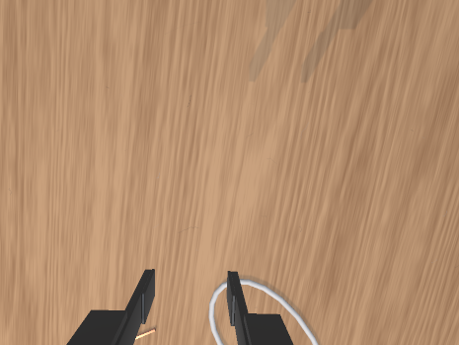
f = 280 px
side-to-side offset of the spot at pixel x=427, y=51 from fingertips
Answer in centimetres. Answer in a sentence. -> The left/right gap between the gripper fingers and the spot at pixel x=427, y=51 measures 21.9 centimetres right.
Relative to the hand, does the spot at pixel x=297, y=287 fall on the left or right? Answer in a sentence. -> To grasp the spot at pixel x=297, y=287, the jaws have to slide right.
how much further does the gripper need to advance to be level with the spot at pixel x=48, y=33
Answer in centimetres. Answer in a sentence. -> The fingertips would draw even with the spot at pixel x=48, y=33 after a forward move of 13.7 centimetres.
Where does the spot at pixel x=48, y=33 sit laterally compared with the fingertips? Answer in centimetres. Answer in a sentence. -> With respect to the gripper tips, the lateral displacement of the spot at pixel x=48, y=33 is 13.7 centimetres left.
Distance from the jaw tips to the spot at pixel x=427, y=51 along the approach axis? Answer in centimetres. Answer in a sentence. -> The forward distance from the fingertips along the tool axis to the spot at pixel x=427, y=51 is 14.0 centimetres.
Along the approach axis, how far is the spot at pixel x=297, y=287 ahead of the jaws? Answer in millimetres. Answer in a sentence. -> Counting only the direction the gripper points, the spot at pixel x=297, y=287 is ahead of the jaw tips by 147 millimetres.
